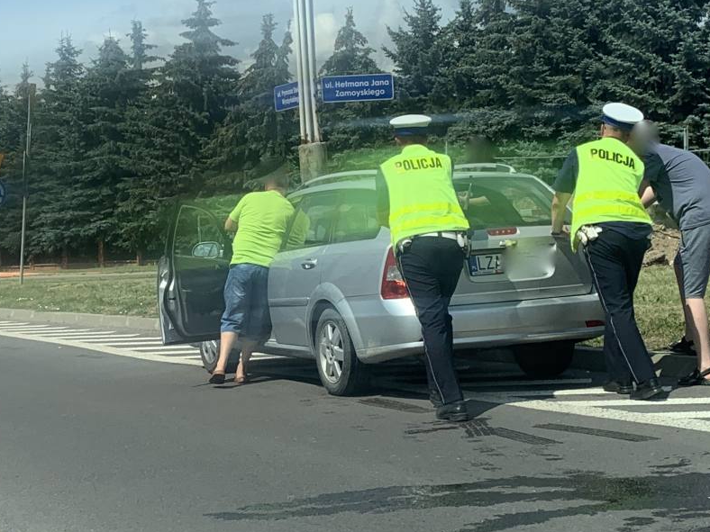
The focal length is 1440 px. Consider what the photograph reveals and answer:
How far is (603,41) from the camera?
139ft

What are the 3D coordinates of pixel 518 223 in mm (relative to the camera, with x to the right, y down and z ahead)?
(1145, -298, 10357)

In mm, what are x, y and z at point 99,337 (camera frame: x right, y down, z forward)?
(-3294, 918, 18400)

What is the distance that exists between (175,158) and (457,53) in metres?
14.2

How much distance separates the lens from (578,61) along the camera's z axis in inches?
1698

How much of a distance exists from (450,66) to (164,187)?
1388 cm

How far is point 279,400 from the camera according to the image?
418 inches

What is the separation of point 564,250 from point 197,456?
347cm

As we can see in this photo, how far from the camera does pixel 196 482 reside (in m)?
7.26

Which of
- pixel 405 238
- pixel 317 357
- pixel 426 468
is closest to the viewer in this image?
pixel 426 468

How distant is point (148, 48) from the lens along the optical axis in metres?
65.0

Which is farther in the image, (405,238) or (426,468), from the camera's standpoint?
(405,238)

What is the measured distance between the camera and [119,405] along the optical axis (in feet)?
35.0

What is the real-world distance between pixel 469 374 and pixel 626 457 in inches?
165

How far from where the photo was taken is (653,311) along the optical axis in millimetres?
14088

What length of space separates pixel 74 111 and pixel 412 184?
5602 cm

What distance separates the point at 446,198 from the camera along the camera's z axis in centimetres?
923

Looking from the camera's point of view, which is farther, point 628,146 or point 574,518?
point 628,146

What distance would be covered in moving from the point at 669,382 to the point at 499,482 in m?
3.77

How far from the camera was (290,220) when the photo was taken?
11.6 m

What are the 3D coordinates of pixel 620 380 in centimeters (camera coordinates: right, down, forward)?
(177, 77, 989)

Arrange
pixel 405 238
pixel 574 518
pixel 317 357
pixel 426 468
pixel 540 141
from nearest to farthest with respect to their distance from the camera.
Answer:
pixel 574 518
pixel 426 468
pixel 405 238
pixel 317 357
pixel 540 141

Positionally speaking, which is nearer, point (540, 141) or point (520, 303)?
point (520, 303)
